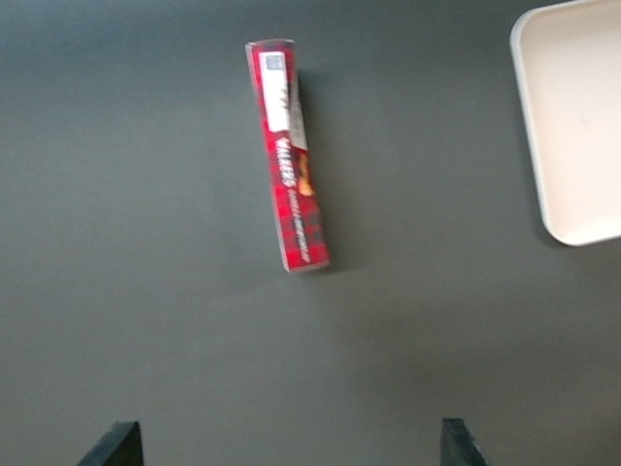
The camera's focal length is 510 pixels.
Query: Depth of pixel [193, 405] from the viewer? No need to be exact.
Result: Approximately 23 in.
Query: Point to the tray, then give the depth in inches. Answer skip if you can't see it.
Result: [559, 188], 23 in
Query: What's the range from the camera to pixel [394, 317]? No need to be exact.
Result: It's 23 in away.
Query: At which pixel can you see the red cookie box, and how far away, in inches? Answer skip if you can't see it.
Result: [289, 157], 20 in
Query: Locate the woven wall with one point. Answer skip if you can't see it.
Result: skip
